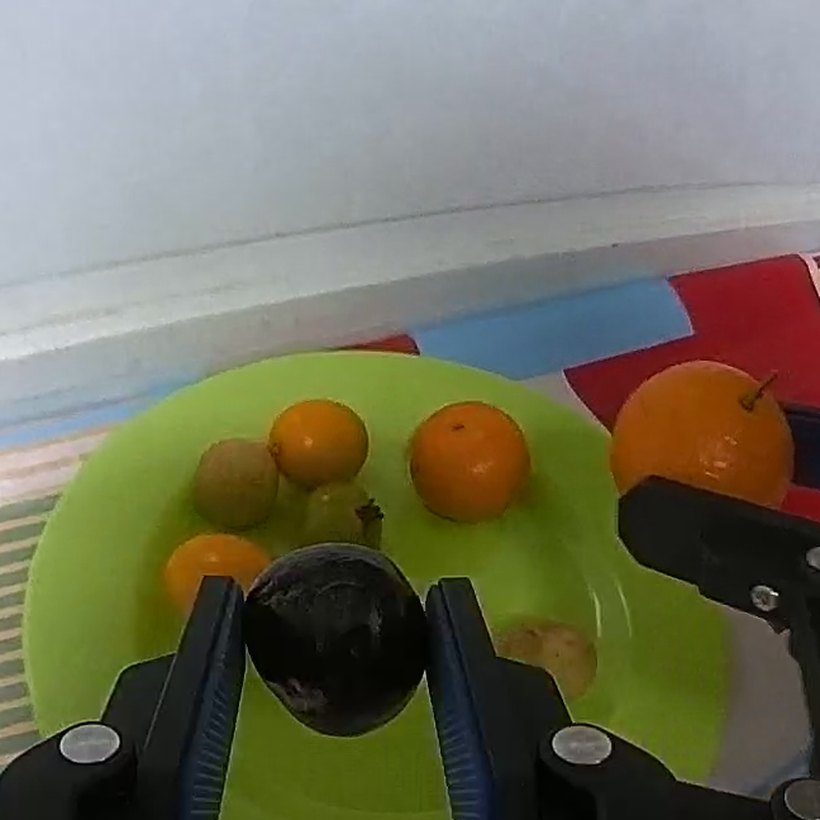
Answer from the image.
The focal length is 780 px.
After turning this image a quarter turn counterclockwise, is the dark wrinkled fruit at pixel (x=332, y=619) below or above the large orange at pixel (x=705, y=425)?
below
Reading the photo row by row from the top, which of the dark wrinkled fruit at pixel (x=332, y=619) or the large orange at pixel (x=705, y=425) would you reach first?
the large orange
For someone facing the lens head-on, which arm, right or left, could reach the large orange at pixel (x=705, y=425) without crossing their body?
left
